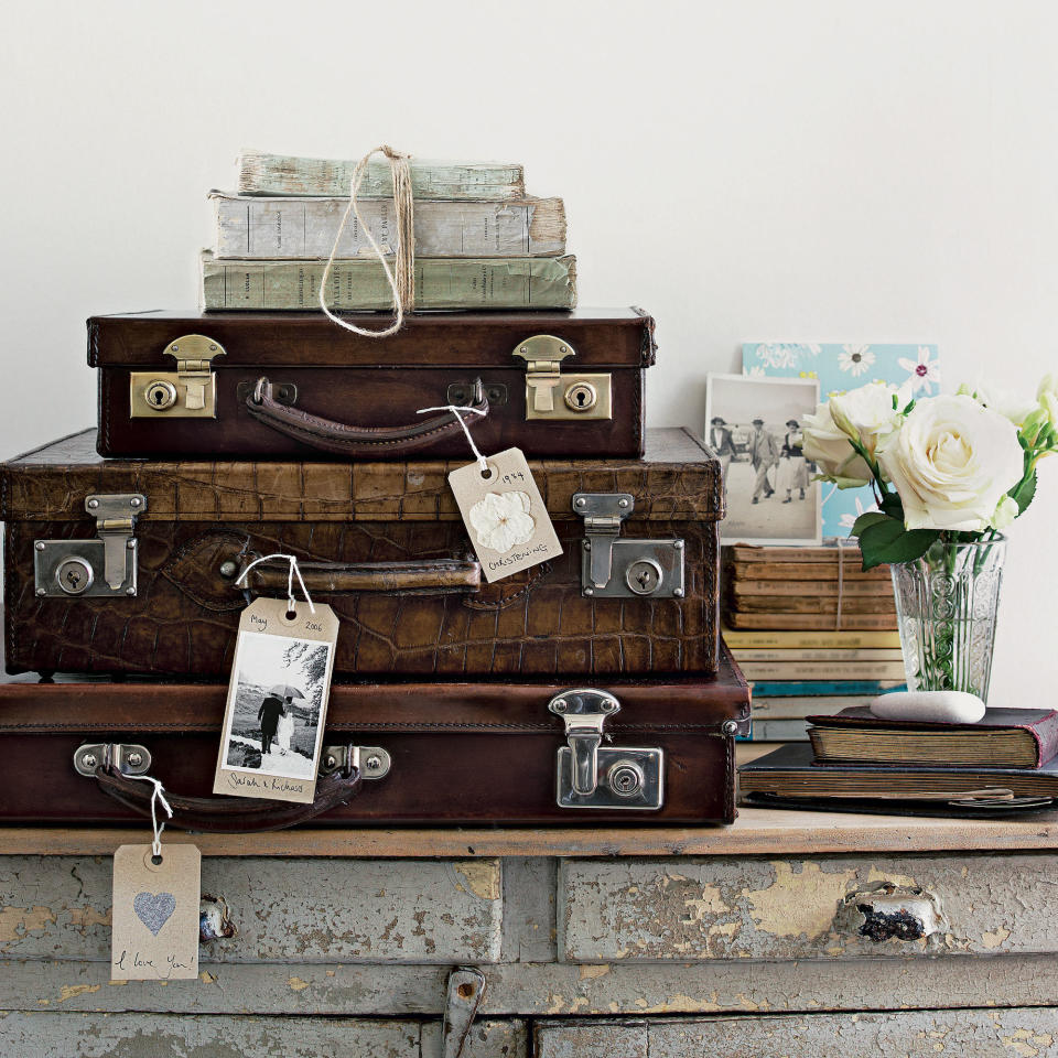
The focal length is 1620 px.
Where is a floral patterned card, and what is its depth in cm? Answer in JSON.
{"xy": [843, 379], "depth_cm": 123.6}
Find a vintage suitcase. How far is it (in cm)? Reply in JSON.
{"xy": [370, 384], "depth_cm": 96.1}
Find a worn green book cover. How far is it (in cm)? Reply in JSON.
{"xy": [377, 290], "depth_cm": 98.0}
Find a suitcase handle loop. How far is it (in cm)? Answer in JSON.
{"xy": [231, 805], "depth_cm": 91.8}
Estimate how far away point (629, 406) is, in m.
0.964
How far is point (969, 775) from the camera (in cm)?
97.6
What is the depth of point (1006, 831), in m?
0.946
